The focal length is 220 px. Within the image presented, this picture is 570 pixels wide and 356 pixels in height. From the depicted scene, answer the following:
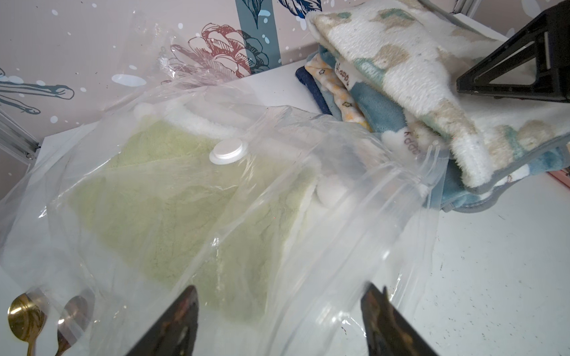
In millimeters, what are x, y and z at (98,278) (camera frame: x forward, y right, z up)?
(317, -265, -134)

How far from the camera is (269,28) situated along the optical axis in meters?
0.531

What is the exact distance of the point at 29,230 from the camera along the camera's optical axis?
1.191 ft

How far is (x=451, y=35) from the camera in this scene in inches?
13.09

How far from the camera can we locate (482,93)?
0.228 meters

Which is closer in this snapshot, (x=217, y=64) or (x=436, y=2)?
(x=217, y=64)

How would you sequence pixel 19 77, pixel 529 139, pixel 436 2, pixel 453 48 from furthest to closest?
pixel 436 2, pixel 19 77, pixel 453 48, pixel 529 139

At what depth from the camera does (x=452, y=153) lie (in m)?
0.246

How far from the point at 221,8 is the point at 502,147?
535 mm

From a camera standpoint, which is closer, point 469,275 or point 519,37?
point 519,37

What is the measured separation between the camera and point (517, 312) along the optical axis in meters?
0.276

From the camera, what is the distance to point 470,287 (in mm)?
291

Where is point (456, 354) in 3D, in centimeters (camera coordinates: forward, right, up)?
(26.0, 18.5, -17.8)

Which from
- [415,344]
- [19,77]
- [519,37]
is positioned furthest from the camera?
[19,77]

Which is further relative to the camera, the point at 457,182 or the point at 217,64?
the point at 217,64

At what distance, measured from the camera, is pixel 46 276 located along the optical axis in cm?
32.2

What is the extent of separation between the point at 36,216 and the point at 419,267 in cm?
60.9

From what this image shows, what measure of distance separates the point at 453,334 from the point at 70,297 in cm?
48.7

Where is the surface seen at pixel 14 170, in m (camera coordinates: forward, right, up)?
(0.468, -0.592, 0.015)

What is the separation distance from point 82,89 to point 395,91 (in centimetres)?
62.0

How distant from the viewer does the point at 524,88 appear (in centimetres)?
20.0

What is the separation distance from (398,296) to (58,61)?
0.705 m

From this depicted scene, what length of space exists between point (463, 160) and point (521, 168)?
0.099 metres
